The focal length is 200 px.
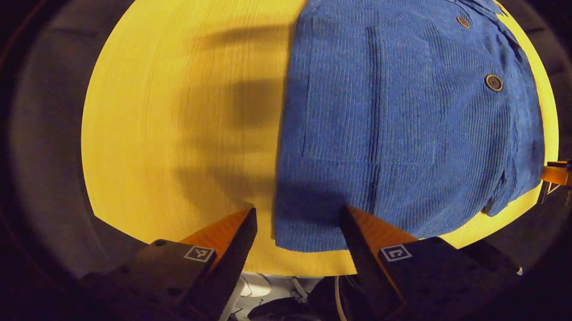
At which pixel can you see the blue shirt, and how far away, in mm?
(405, 103), 127 mm

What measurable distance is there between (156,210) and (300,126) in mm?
185

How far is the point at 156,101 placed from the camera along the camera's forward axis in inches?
5.95

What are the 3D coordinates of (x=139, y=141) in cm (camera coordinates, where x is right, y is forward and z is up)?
(-15.7, 16.1, 1.8)

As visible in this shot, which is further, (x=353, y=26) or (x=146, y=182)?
(x=146, y=182)

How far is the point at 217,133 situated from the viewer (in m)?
0.148

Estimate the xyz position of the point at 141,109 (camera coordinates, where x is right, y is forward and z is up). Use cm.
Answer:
(-15.8, 15.6, 5.8)

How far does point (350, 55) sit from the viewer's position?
0.125m

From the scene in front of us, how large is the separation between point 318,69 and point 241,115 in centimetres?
7.3

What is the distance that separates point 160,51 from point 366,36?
21.5 cm

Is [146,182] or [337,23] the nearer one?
[337,23]

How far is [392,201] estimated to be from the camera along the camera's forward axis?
137 mm

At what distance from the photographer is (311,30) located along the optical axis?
0.124m

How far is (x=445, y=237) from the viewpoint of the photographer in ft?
0.462

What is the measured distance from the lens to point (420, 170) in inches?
5.21

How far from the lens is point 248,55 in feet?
0.451

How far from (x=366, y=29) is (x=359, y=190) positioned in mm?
159

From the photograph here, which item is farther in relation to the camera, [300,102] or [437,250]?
[300,102]

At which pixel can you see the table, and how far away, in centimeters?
(172, 103), 14.9 centimeters
